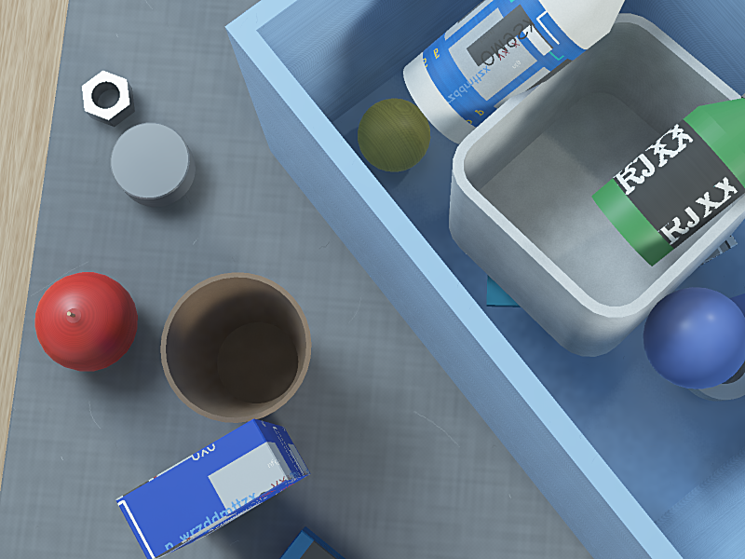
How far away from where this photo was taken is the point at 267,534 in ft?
2.289

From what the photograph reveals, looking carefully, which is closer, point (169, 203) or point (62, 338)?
point (62, 338)

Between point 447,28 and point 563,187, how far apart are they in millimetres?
172

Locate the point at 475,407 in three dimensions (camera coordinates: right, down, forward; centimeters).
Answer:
(7.1, 8.8, 70.3)

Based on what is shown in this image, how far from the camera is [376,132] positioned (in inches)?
27.26

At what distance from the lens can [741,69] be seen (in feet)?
2.072

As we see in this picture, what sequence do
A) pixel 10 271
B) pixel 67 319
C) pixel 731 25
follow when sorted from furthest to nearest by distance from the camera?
pixel 10 271
pixel 67 319
pixel 731 25

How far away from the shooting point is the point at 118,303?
0.675 meters

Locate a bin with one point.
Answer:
(558,178)

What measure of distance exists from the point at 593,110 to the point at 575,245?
0.303 feet

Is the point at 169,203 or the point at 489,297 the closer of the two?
the point at 489,297

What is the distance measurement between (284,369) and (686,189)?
308mm

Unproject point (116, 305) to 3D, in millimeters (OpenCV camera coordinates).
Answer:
(-168, 17, 673)

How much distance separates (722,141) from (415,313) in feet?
0.694

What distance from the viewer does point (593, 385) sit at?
2.329 feet

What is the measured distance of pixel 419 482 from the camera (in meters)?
0.703

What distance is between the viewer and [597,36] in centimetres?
54.7

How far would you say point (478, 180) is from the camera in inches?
24.39
